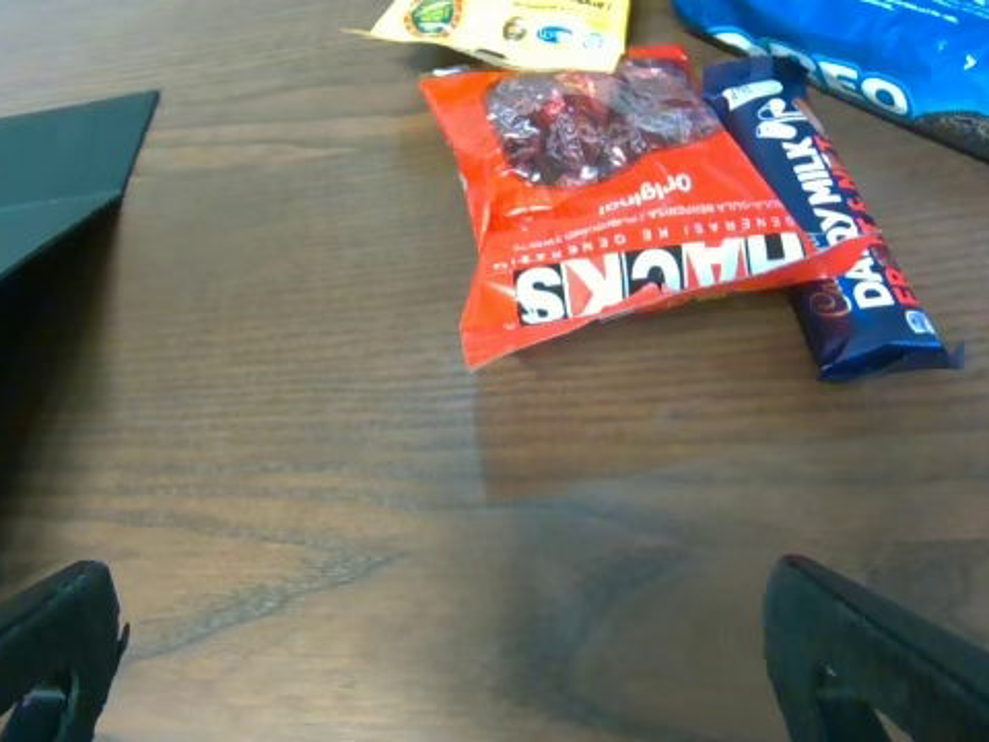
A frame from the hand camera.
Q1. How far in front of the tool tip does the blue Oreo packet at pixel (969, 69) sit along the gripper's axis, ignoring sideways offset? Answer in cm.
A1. 16.1

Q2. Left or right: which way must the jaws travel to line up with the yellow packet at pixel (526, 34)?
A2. right

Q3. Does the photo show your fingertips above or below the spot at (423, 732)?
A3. above

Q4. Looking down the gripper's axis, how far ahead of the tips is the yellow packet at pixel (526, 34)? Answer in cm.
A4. 22.5

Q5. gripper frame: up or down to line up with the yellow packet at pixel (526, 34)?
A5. up

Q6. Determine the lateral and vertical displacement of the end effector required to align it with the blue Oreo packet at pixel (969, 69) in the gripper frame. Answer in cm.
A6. right: 17.1, up: 7.0

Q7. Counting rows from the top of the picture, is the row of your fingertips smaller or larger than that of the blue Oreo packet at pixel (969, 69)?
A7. larger

